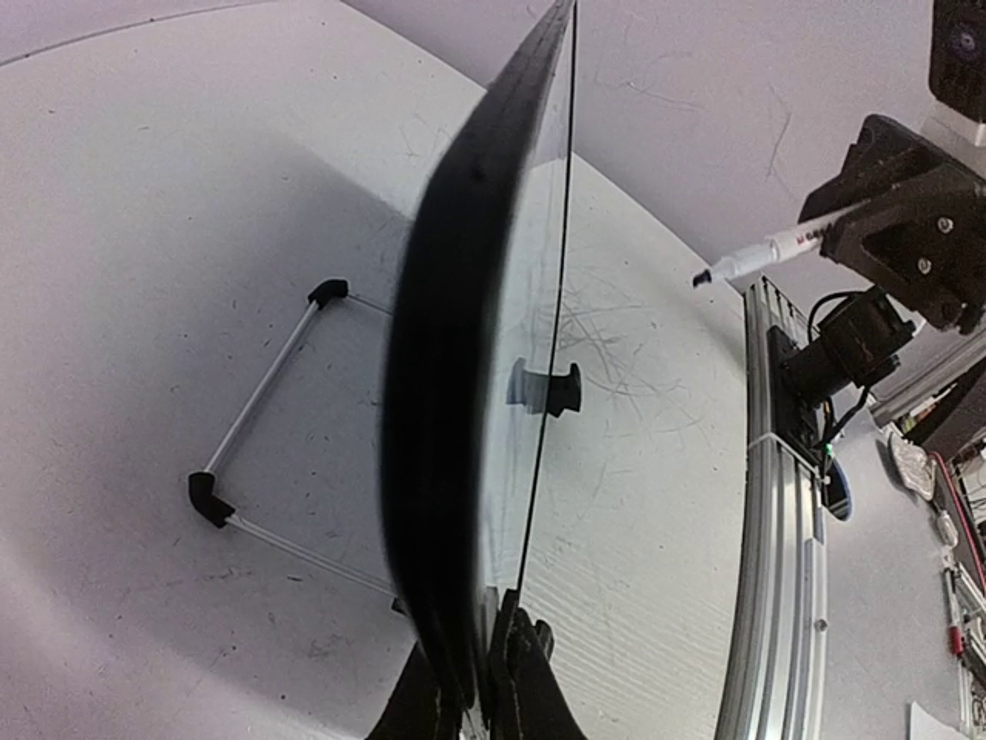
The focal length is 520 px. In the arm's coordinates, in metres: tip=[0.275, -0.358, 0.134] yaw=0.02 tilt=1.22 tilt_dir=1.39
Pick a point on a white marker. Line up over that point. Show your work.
White marker: pixel (786, 245)
Where the gripper would land: (330, 678)
Error right in the picture ≈ 0.093 m
Error up in the picture ≈ 0.115 m
Picture right, in the arm's axes = (cos(yaw), sin(yaw)) = (cos(0.02), sin(0.02)) = (1.000, 0.020)
Picture up, in the arm's axes = (-sin(yaw), cos(yaw)) = (-0.020, 1.000)
Move = error right × picture right + error up × picture up = 0.093 × (1.000, 0.020) + 0.115 × (-0.020, 1.000) = (0.091, 0.117) m
New position = tip + move = (0.275, -0.358) + (0.091, 0.117) = (0.366, -0.241) m
Distance to move = √(0.091² + 0.117²) = 0.148 m
Lined up before the move (within 0.02 m)? 0.148 ≥ 0.02, so no
